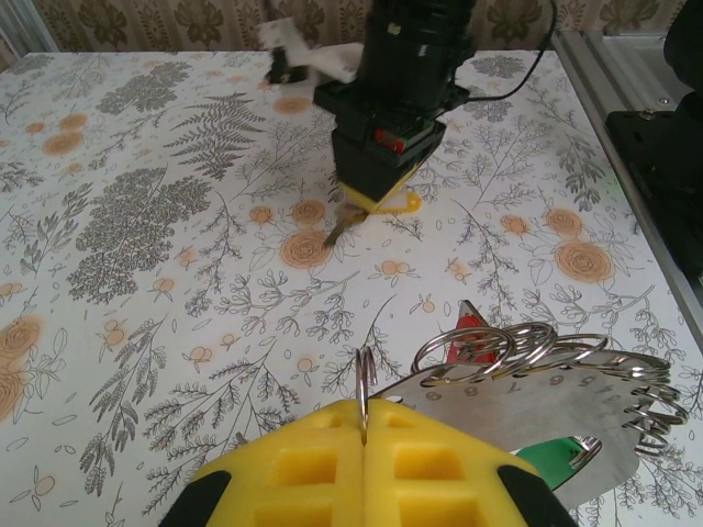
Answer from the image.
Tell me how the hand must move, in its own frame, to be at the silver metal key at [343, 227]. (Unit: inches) 0.5 inches left, 2.0 inches down, 9.8 inches forward
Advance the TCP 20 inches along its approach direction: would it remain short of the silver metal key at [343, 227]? no
